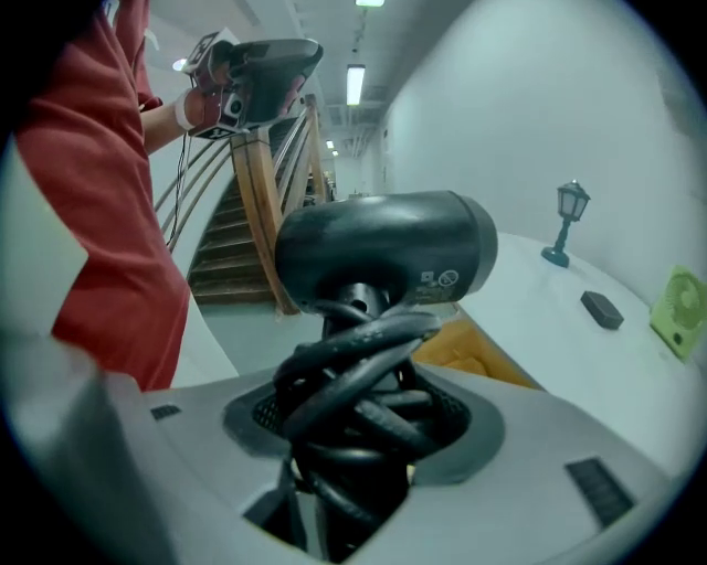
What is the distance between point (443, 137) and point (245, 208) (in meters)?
1.466

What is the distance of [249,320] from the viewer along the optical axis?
1.161 metres

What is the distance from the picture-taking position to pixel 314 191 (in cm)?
230.9

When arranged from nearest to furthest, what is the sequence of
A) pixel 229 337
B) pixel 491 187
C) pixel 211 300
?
1. pixel 491 187
2. pixel 229 337
3. pixel 211 300

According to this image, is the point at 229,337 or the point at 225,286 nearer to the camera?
the point at 229,337

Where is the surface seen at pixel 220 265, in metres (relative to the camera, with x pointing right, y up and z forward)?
(-1.331, 0.152, 1.354)

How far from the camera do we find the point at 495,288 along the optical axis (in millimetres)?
189

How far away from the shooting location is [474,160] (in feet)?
2.425

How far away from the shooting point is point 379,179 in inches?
133.46

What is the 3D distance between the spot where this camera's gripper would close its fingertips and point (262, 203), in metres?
0.940

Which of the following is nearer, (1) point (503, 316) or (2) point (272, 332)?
(1) point (503, 316)

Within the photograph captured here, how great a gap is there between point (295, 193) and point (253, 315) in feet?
3.832

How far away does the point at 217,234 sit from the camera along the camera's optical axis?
150.3 centimetres

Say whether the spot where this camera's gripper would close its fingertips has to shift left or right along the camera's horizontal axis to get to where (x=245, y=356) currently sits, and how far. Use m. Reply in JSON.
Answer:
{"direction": "left", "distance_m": 0.728}

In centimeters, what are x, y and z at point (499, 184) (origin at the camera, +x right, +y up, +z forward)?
(72.1, 48.5, 61.1)

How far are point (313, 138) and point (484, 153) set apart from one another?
7.432 feet

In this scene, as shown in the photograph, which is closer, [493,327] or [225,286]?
[493,327]

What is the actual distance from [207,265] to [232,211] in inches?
26.38

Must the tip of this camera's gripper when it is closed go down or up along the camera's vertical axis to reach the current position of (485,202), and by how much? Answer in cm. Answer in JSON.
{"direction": "up", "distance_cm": 49.3}

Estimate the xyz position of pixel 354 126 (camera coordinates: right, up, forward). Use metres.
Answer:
(-0.060, 3.511, 2.957)

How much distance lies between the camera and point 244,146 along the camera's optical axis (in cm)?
59.5

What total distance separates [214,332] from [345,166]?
5925 mm

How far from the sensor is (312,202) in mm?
1857

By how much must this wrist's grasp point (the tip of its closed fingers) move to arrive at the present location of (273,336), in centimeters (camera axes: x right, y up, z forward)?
(-57.7, -33.4, 95.5)

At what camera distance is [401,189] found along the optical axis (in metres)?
2.080

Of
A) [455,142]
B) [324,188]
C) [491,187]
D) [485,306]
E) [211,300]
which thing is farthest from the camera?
[324,188]

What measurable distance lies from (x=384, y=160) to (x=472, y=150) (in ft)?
8.168
